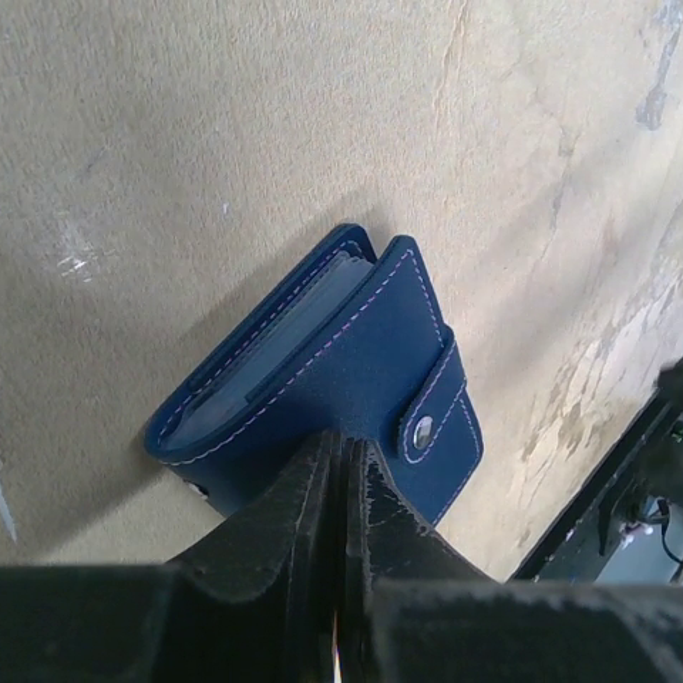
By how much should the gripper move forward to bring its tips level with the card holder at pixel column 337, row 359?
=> 9 mm
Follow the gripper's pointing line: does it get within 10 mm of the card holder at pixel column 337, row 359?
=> no
